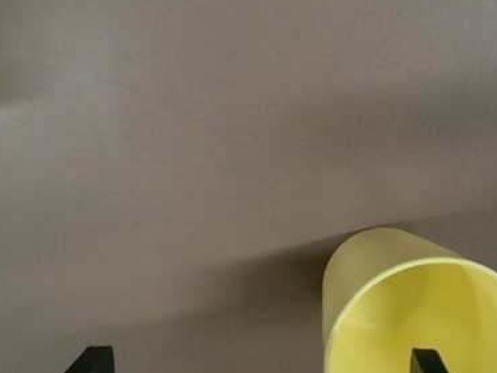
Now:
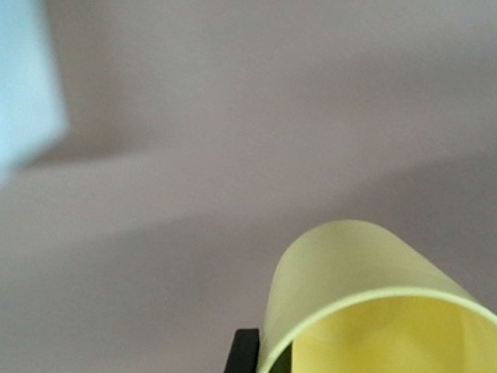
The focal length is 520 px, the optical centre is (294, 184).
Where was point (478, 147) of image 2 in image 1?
[449, 107]
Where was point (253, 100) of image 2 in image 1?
[152, 37]
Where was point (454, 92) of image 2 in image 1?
[416, 34]
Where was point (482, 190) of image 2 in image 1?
[455, 164]
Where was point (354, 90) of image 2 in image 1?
[285, 26]
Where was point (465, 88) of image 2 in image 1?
[430, 29]
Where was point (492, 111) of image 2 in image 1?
[466, 60]
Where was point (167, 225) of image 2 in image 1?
[40, 199]
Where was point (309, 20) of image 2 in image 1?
out of view
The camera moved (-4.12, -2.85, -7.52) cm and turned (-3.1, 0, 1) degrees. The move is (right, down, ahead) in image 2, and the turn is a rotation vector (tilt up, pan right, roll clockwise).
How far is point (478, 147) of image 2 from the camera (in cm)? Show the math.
Match in image 1: (449, 107)
Lens distortion: small
Without the rotation = (449, 107) rotated by (3.1, 0, -1) degrees = (449, 75)
Parallax in y = 75 - 147 = -72 px
Pixels from centre = 75 - 184 = -109 px
Depth = (focal length * move down - pixels from centre * move ahead) / parallax = (520 * (-2.85) - (-109) * (-7.52)) / (-72) = (-1482 - 819.68) / (-72) = -2301.68 / (-72) = 32.0 cm
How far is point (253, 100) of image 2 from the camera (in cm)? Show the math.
Match in image 1: (152, 37)
Lens distortion: small
Without the rotation = (152, 37) rotated by (3.1, 0, -1) degrees = (147, 9)
Parallax in x = 147 - 253 = -106 px
Pixels from centre = 147 - 294 = -147 px
Depth = (focal length * move right - pixels from centre * move ahead) / parallax = (520 * (-4.12) - (-147) * (-7.52)) / (-106) = (-2142.4 - 1105.44) / (-106) = -3247.84 / (-106) = 30.6 cm
